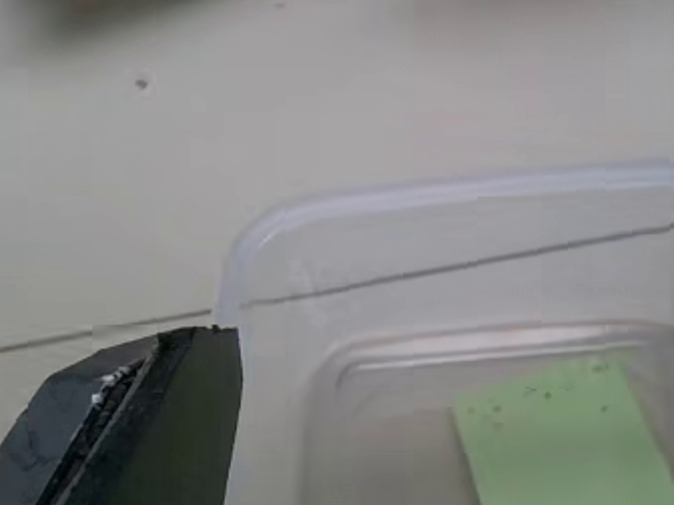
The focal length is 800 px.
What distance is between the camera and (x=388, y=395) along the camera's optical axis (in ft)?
0.735

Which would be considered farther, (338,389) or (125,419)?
(338,389)

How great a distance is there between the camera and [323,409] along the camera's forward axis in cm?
22.7

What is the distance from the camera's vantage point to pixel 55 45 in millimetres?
368

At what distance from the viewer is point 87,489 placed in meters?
0.064

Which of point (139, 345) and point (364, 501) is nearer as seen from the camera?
point (139, 345)

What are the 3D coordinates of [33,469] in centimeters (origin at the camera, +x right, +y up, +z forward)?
(-2.4, -1.8, 6.5)

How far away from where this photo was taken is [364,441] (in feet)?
0.713

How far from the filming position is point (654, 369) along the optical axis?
211 mm

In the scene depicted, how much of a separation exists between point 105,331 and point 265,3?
0.166m

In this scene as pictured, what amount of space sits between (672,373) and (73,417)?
18.1 centimetres

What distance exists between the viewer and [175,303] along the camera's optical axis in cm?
26.3

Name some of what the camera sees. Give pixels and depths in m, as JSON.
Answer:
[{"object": "plain green slip", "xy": [584, 487], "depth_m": 0.197}]

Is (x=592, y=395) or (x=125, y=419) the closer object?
(x=125, y=419)

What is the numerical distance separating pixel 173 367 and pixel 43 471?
0.019m

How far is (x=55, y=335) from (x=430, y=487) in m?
0.137

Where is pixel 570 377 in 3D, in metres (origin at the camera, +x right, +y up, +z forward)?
(0.066, -0.035, 0.216)

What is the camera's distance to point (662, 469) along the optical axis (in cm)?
19.4
